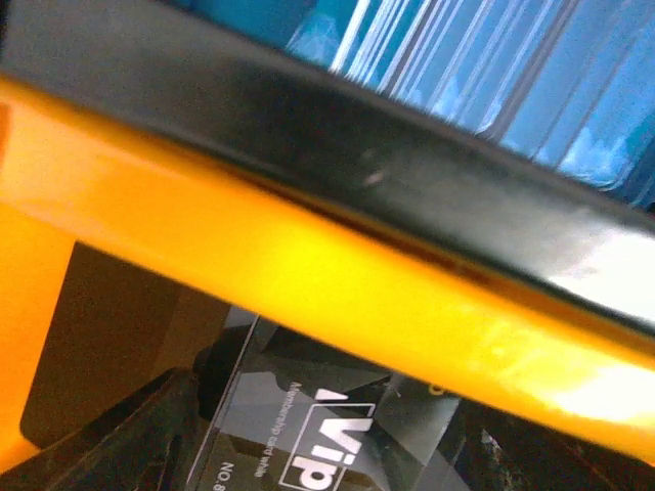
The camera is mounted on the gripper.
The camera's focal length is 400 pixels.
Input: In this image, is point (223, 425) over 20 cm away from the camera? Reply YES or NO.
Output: NO.
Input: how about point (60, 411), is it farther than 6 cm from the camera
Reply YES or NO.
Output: YES.
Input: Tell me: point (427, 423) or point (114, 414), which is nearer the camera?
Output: Point (114, 414).
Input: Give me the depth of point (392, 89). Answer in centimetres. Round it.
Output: Approx. 8 cm.
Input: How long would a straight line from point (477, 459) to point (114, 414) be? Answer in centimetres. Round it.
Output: Approx. 8 cm.
